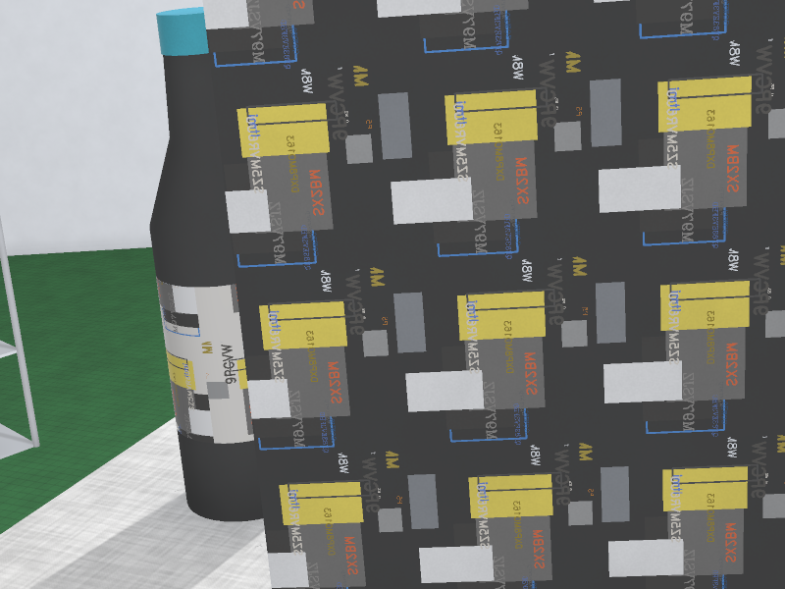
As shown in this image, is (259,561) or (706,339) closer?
(706,339)

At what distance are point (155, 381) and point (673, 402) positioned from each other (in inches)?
95.68

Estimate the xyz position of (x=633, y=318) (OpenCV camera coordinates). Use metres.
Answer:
(0.076, 0.008, 0.413)

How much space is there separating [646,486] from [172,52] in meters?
0.276

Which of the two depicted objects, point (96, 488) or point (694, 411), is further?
point (96, 488)

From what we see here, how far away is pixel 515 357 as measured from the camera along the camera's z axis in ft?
1.376

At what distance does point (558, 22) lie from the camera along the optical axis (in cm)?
38.6

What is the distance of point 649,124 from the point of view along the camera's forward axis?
1.290ft

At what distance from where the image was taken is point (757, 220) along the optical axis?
0.400 m

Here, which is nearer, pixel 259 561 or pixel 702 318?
pixel 702 318

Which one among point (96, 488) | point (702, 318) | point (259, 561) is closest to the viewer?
point (702, 318)

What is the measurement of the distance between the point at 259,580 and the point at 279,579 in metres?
0.112

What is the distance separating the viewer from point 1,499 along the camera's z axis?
7.504 feet

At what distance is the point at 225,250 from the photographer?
0.571 meters

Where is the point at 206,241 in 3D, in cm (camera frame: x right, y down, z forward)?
(-8.1, -2.3, 56.9)

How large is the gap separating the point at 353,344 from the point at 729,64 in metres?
0.144

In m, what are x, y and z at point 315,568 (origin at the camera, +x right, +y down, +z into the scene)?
(-0.026, 0.094, 0.448)

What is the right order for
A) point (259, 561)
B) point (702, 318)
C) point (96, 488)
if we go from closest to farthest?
point (702, 318) → point (259, 561) → point (96, 488)

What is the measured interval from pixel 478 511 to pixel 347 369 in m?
0.066

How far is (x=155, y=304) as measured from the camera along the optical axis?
3.279 m

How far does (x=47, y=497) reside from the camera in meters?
2.281

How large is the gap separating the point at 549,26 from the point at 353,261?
0.094 m

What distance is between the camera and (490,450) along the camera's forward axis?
0.430 meters
